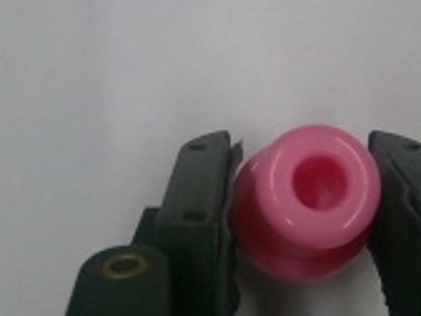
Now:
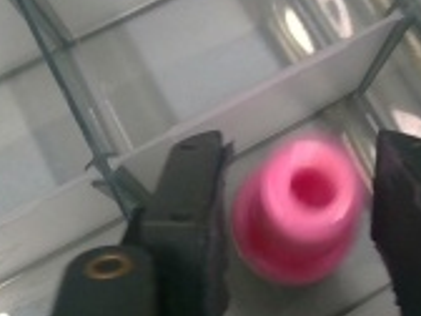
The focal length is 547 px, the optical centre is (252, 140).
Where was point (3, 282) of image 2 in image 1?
out of view
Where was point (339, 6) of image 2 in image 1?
out of view
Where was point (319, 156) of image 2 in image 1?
moved
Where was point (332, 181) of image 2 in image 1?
moved
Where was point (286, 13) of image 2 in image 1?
out of view
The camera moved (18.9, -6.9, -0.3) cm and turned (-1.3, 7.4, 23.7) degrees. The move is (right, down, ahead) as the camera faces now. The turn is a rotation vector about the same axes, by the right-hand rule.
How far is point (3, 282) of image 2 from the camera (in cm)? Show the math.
In image 1: out of view, so can't triangulate
Depth by eye ≈ 12.9 cm
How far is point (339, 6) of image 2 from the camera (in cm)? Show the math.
In image 1: out of view, so can't triangulate
Depth by eye ≈ 15.0 cm
